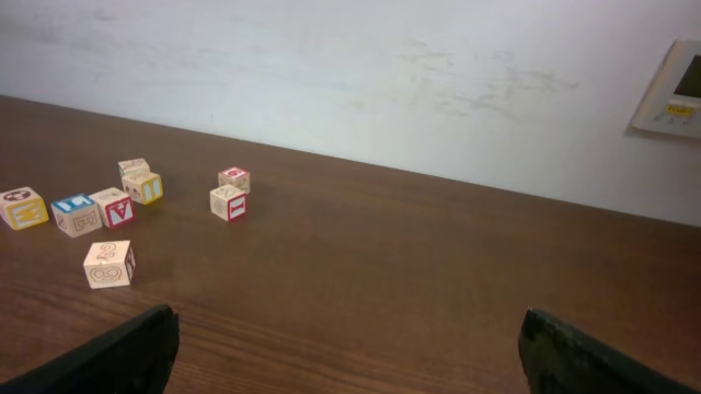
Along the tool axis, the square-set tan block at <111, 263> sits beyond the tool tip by 7.0 inches.
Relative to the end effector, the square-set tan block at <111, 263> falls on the left.
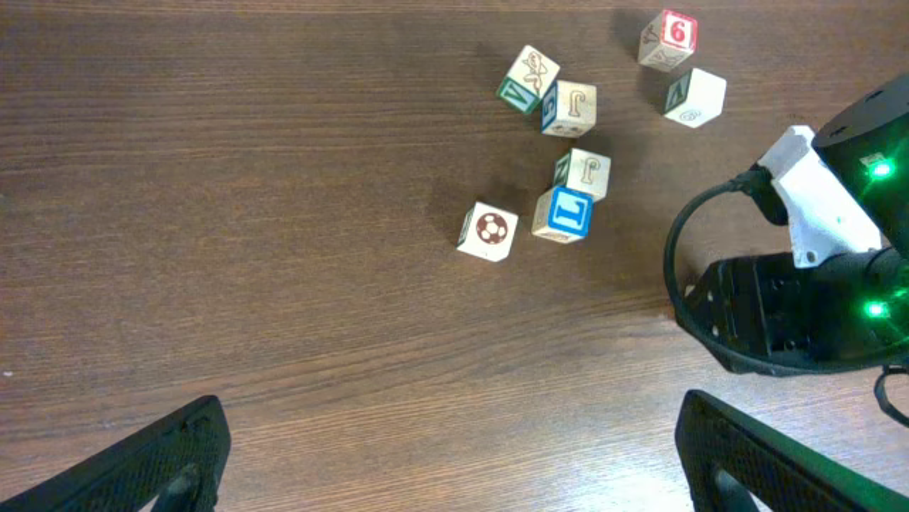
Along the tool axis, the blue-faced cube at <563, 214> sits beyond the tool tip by 9.0 inches.
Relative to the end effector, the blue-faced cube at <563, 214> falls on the right.
